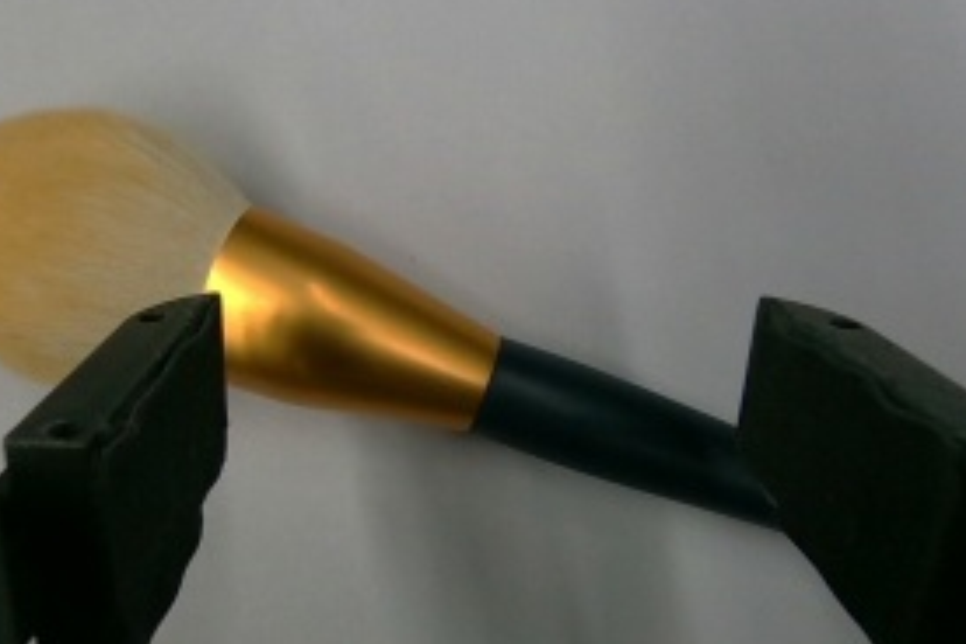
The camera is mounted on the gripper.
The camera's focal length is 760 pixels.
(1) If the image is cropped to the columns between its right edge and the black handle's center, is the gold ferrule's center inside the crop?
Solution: no
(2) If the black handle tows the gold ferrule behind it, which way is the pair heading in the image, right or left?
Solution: right
